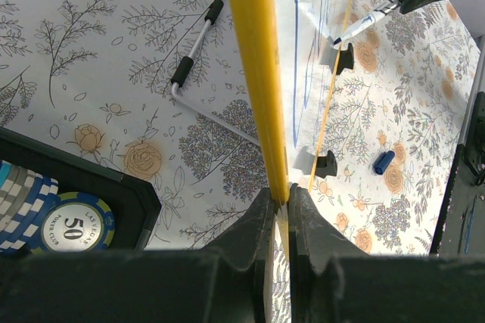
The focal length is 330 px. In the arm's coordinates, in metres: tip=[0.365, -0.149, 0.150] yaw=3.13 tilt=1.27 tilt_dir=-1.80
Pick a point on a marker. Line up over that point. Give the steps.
Marker: at (392, 3)
Spot straight below the gripper: (187, 225)
Gap right in the image ≈ 0.093 m
Gap up in the image ≈ 0.160 m
Image right, in the arm's axes = (cos(yaw), sin(yaw)) = (cos(3.13), sin(3.13)) = (-1.000, 0.012)
Image up, in the arm's axes = (-sin(yaw), cos(yaw)) = (-0.012, -1.000)
Move = gap right * image right + gap up * image up = 0.093 * (-1.000, 0.012) + 0.160 * (-0.012, -1.000) = (-0.095, -0.159) m
Target = tip + move = (0.365, -0.149) + (-0.095, -0.159) = (0.270, -0.308) m
Distance to move = sqrt((-0.095)^2 + (-0.159)^2) = 0.185 m
Already lined up (within 0.02 m)? 0.185 >= 0.02, so no
